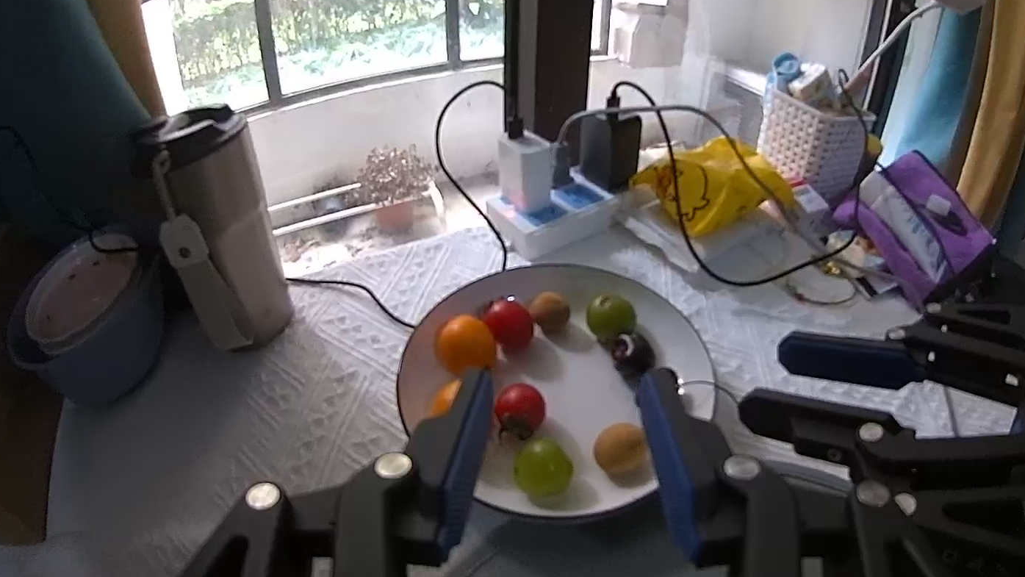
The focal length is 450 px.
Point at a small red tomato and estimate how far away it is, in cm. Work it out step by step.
Position in the image: (506, 317)
Endpoints: (495, 300), (526, 346)
Apparent size = √((526 - 495)² + (346 - 300)²) = 55 px
Physical size ≈ 3.4 cm
Depth = focal length × physical size / apparent size = 450 × 3.4 / 55 = 27.8 cm
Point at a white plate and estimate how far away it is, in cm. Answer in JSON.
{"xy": [572, 371], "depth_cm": 27.0}
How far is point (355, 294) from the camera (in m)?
0.323
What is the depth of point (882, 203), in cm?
34.0
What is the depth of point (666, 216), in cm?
37.8
